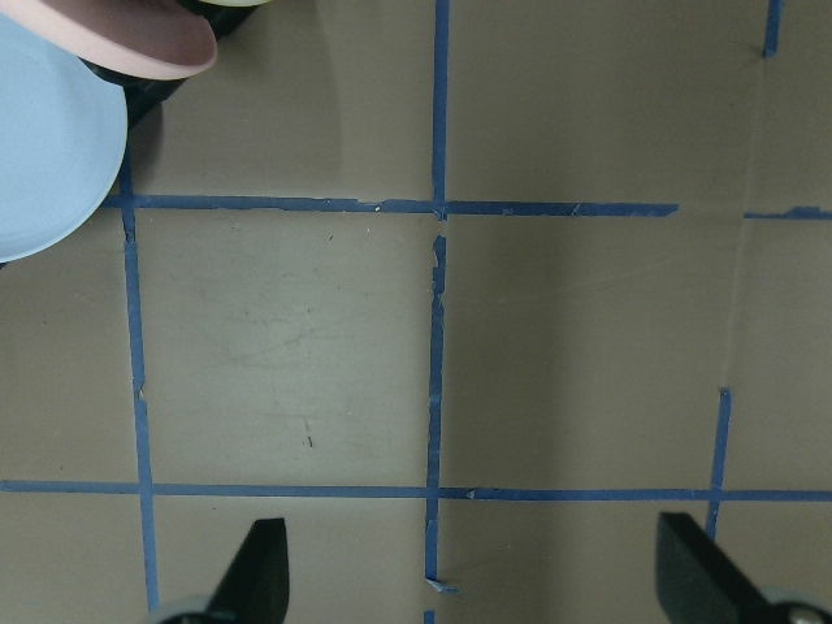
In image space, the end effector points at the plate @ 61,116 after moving up.
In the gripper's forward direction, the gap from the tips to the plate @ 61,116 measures 28.9 centimeters.
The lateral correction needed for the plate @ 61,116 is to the left.
